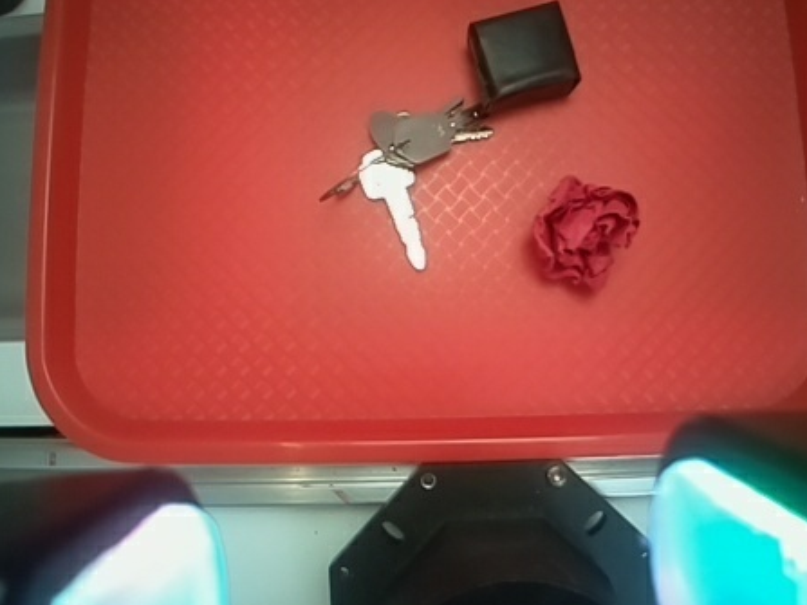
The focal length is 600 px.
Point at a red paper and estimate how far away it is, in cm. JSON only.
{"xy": [582, 232], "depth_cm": 25.7}
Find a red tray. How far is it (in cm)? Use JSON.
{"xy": [186, 306], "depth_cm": 29.5}
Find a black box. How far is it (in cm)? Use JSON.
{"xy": [526, 53], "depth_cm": 28.9}
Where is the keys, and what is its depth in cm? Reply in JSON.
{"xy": [401, 176], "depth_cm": 30.0}
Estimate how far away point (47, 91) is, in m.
0.29
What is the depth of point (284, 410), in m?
0.29
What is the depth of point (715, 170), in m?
0.31
